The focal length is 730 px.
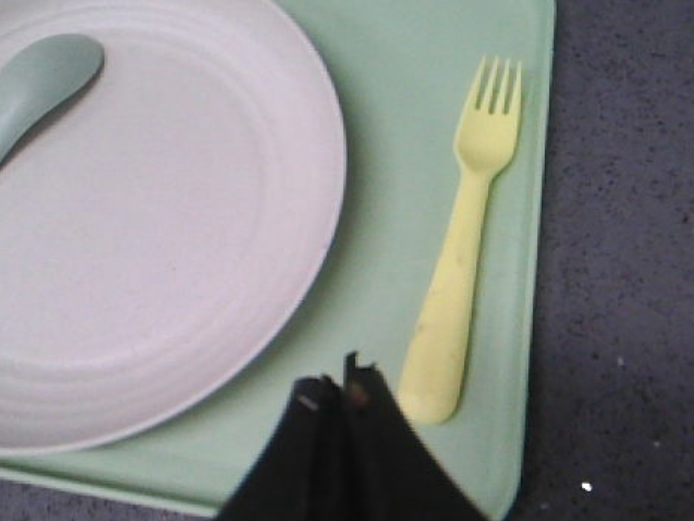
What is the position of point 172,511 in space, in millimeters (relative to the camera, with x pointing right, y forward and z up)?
(-63, 269, -90)

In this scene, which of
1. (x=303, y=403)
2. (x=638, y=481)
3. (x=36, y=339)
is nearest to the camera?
(x=303, y=403)

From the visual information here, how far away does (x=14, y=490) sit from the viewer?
0.277 m

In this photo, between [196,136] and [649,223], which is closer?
[649,223]

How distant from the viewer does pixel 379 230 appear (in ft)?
0.997

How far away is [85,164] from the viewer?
1.044 ft

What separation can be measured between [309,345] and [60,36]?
185mm

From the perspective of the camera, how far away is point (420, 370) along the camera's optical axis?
27.5cm

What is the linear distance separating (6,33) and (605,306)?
28.8cm

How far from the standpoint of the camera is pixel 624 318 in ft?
0.942

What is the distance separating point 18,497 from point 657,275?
10.12 inches

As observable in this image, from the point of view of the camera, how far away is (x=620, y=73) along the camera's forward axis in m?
0.326

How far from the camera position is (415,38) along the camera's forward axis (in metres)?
0.336

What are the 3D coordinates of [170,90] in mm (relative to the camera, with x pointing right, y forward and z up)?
(-80, 329, 77)

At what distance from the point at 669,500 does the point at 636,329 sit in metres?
0.061

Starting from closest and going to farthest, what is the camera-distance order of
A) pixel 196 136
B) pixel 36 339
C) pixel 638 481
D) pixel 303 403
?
1. pixel 303 403
2. pixel 638 481
3. pixel 36 339
4. pixel 196 136

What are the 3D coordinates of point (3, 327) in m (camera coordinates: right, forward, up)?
(-0.138, 0.296, -0.027)

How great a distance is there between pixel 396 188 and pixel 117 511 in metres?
0.165

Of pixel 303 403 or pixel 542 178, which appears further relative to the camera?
pixel 542 178

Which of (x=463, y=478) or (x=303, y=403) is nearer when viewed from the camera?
(x=303, y=403)

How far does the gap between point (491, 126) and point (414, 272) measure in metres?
0.073

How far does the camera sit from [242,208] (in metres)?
0.310

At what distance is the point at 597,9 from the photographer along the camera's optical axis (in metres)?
0.339
